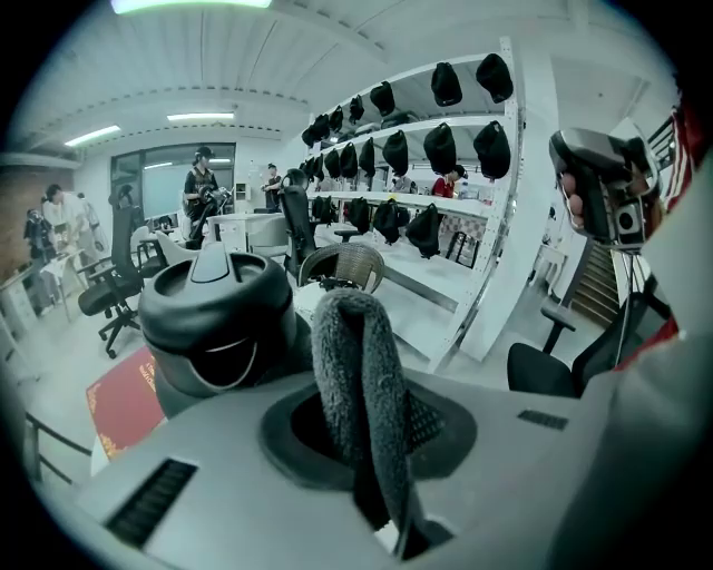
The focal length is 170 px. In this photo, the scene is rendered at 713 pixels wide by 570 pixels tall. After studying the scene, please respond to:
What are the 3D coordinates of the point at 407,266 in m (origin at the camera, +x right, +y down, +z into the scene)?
(0.291, -0.101, 1.009)

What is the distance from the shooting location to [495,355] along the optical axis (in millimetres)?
1148

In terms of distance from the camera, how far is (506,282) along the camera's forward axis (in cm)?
91.2

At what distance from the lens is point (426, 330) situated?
1.191 m

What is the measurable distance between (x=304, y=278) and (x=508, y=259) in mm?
1354

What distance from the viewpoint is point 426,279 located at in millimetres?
907

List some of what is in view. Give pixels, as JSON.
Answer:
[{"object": "folded grey cloth", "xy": [353, 372]}, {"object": "kettle", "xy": [218, 323]}]

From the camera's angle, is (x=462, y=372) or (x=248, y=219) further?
(x=248, y=219)

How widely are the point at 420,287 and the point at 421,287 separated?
13 millimetres

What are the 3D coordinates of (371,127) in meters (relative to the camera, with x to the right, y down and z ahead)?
(0.096, -1.307, 1.105)

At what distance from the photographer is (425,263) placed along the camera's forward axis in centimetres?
111.2

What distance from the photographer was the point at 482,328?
106.9cm

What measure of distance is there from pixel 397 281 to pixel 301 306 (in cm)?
126.5

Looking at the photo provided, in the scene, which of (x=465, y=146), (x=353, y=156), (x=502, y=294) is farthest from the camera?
(x=353, y=156)

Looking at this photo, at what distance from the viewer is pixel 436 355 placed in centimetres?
92.4

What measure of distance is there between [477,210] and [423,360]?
3.368ft

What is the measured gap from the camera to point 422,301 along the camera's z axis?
5.083 ft

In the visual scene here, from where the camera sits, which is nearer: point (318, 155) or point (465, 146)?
point (465, 146)
